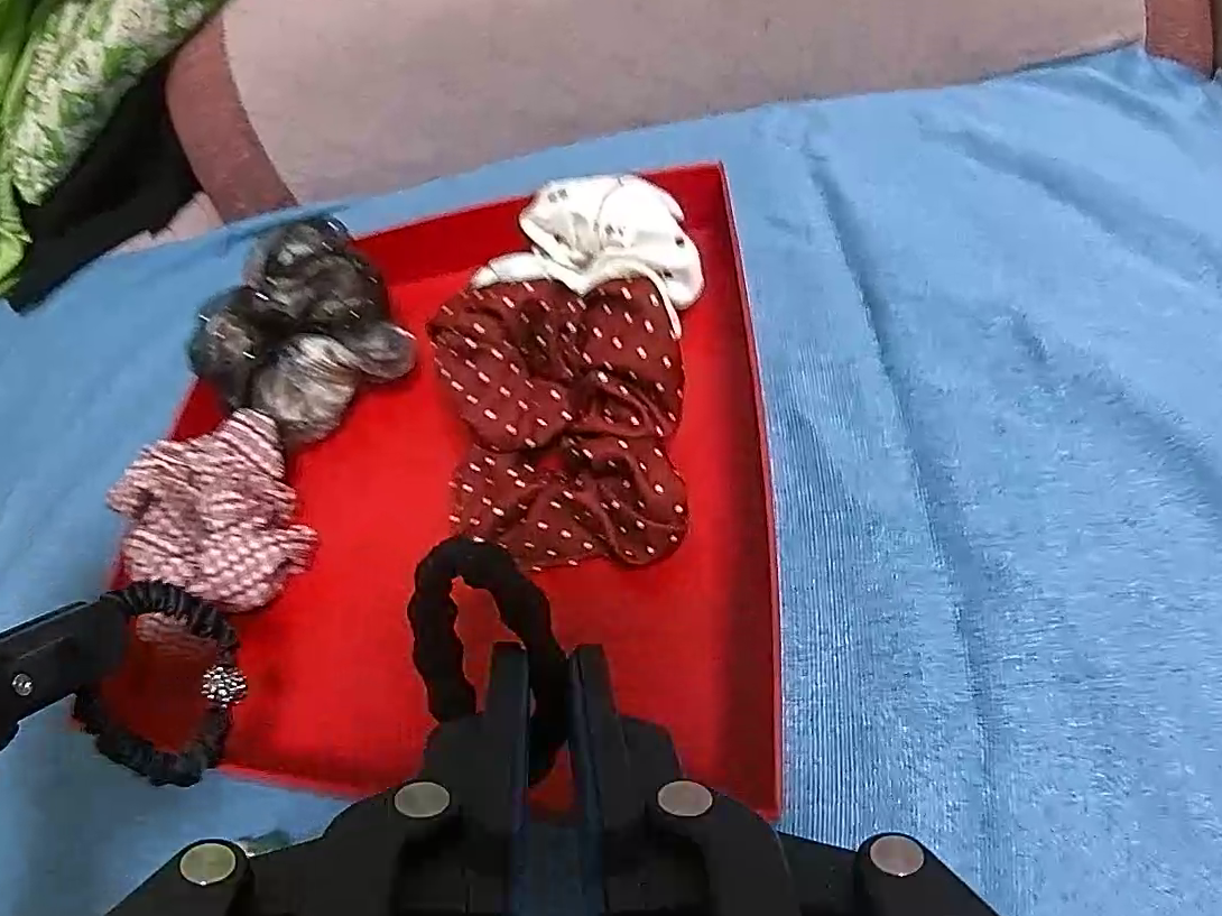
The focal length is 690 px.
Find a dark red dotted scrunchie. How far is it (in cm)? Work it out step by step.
Position in the image: (572, 428)
Edges: (554, 282), (563, 565)
Apparent size = √((563 - 554)² + (565 - 282)²) = 283 px
Physical size ≈ 8.5 cm
Depth = focal length · physical size / apparent size = 690 · 8.5 / 283 = 20.7 cm
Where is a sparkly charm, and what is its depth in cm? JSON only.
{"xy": [225, 685], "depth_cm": 18.0}
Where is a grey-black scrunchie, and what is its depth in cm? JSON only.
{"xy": [302, 329], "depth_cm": 26.1}
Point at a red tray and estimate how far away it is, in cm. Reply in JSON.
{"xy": [381, 496], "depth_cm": 25.1}
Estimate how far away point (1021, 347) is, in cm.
19.6
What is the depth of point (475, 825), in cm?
7.4
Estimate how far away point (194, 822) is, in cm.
19.9
